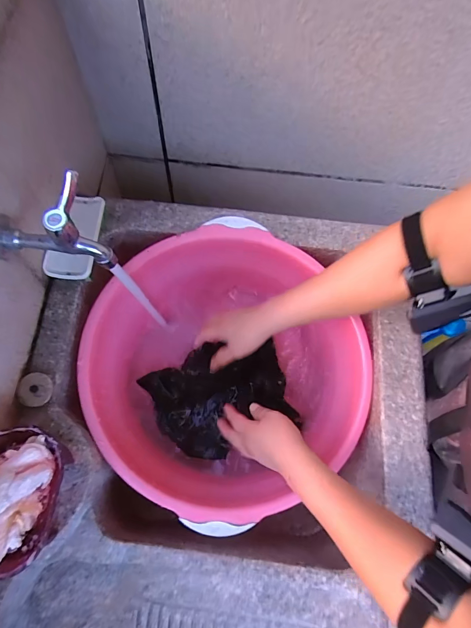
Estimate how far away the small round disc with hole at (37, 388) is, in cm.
46.7
